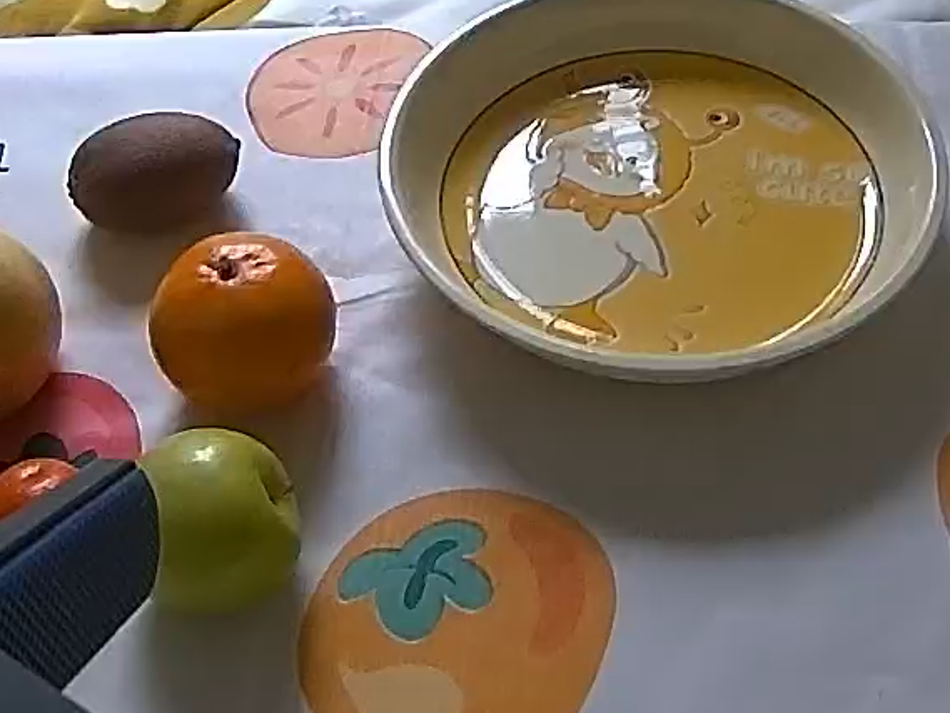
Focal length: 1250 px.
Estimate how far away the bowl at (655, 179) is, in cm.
44.3
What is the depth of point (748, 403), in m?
0.403
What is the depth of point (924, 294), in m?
0.433
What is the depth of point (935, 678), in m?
0.330
